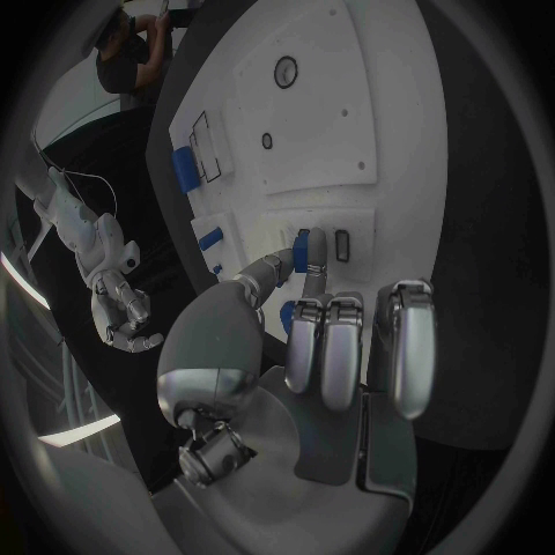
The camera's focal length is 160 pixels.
Input: camera to the spot at pixel (315,137) distance pls
(Unit: cm)
Output: 9.6
Input: camera to the spot at pixel (222,147) distance pls
(Unit: cm)
Output: 15.4
Input: camera to the spot at pixel (387,194) distance pls
(Unit: cm)
Output: 9.0
Input: camera to the spot at pixel (382,126) distance pls
(Unit: cm)
Output: 7.1
Input: camera to the spot at pixel (352,176) distance pls
(Unit: cm)
Output: 9.4
Input: camera to the spot at pixel (259,118) distance pls
(Unit: cm)
Output: 11.2
